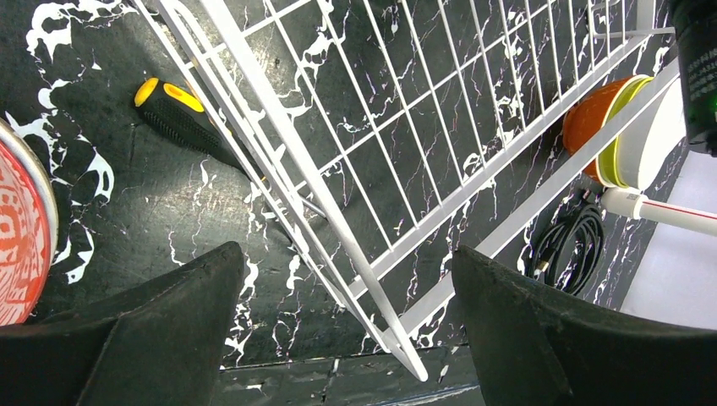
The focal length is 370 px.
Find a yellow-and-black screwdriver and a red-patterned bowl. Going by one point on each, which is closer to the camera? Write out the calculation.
Yellow-and-black screwdriver: pixel (180, 117), depth: about 19.3 cm
Red-patterned bowl: pixel (19, 228), depth: about 15.2 cm
Compare the depths: 15.2 < 19.3
Closer to the camera: red-patterned bowl
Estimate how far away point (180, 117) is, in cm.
19.3
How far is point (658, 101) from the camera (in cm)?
32.4
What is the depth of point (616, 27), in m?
0.409
